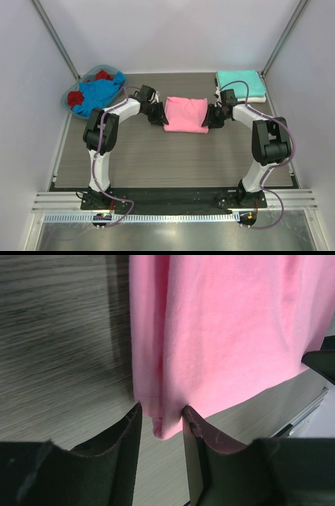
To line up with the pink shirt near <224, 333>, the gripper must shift right.
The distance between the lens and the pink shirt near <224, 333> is 164mm.
